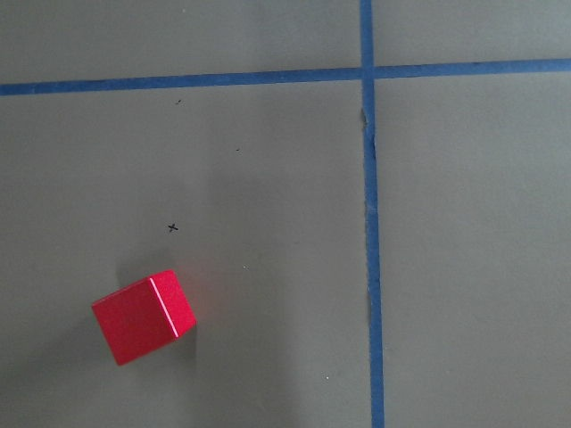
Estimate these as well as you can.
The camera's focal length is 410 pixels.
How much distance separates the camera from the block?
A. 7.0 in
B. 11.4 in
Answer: B.
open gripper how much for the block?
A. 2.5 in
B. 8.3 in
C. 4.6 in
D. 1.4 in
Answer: A.
